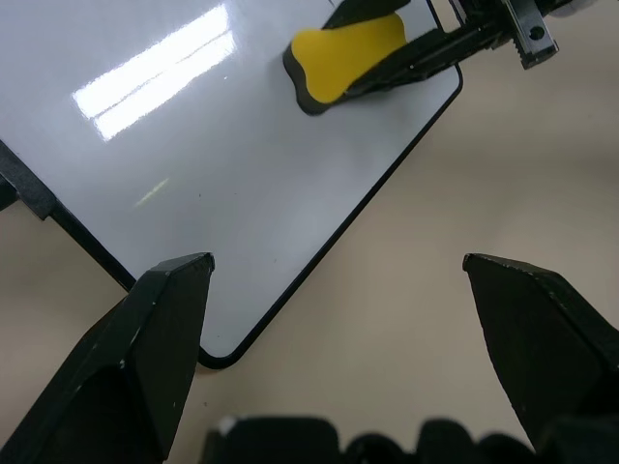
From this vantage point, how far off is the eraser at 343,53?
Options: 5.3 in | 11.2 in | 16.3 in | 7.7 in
7.7 in
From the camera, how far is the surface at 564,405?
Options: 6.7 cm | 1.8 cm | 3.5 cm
6.7 cm
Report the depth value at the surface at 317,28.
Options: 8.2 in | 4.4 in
8.2 in
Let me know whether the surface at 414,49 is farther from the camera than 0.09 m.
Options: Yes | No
Yes
